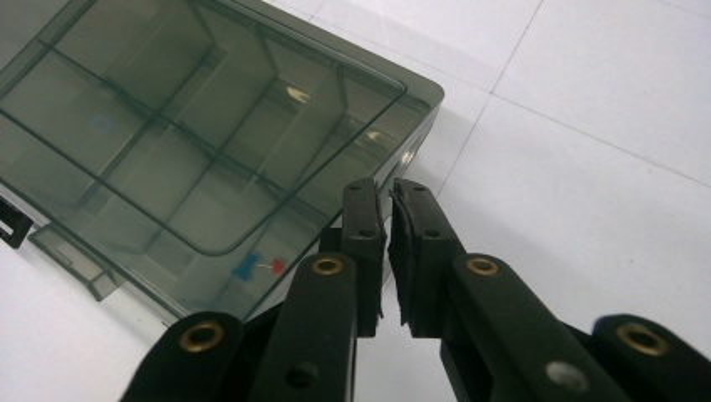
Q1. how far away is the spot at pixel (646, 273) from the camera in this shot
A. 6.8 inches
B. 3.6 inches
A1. A

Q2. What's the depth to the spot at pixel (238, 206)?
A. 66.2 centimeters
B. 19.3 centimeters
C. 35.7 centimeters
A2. B

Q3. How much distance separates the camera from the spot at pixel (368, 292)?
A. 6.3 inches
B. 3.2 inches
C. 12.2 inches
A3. B

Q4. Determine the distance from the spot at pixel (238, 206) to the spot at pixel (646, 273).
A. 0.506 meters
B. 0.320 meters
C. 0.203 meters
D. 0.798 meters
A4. C

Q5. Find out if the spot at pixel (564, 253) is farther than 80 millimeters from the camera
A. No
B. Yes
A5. B

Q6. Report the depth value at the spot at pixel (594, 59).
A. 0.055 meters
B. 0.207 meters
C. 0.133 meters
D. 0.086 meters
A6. B

